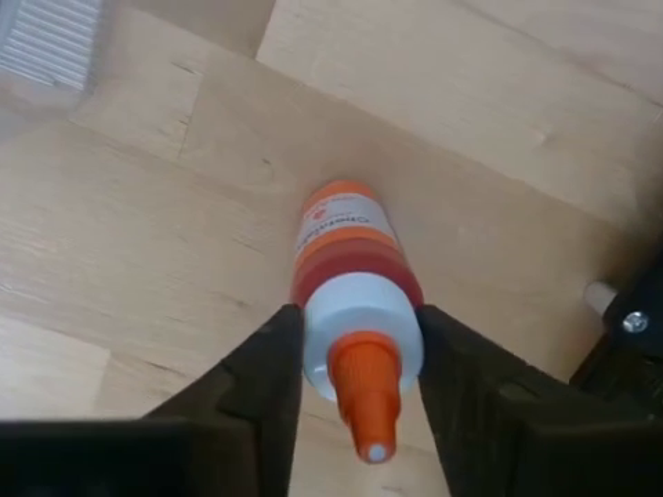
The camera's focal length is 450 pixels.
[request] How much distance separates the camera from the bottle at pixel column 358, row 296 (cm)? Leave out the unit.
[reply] 9.5
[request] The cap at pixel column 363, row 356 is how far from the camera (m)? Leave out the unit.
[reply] 0.086
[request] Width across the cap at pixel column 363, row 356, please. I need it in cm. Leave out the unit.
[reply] 1.1
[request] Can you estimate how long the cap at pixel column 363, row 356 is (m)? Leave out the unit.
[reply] 0.024
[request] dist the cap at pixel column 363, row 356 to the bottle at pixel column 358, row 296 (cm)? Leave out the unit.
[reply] 1.4
